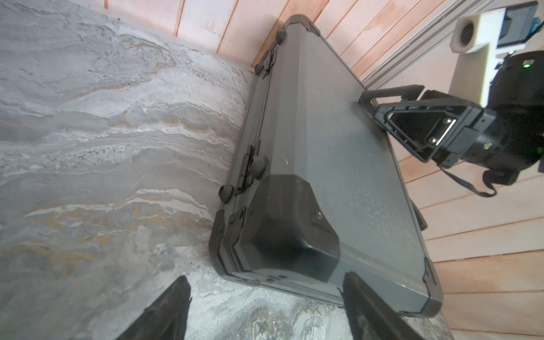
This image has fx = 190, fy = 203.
Depth to the spot at (100,64), please.
[A] 17.4 cm
[B] 8.6 cm
Answer: [A]
Depth to the spot at (160,170), please.
[A] 8.8 cm
[B] 16.8 cm
Answer: [B]
Depth to the spot at (160,54), please.
[A] 15.4 cm
[B] 31.0 cm
[C] 21.8 cm
[D] 10.8 cm
Answer: [C]
Depth to the spot at (369,253), please.
[A] 4.4 cm
[B] 7.6 cm
[C] 13.1 cm
Answer: [C]
Depth to the spot at (411,230), please.
[A] 19.8 cm
[B] 36.5 cm
[C] 67.1 cm
Answer: [A]
Depth to the spot at (97,72), please.
[A] 16.9 cm
[B] 9.9 cm
Answer: [A]
At what distance from the camera does the spot at (354,155) appear?
[A] 18.3 cm
[B] 34.4 cm
Answer: [A]
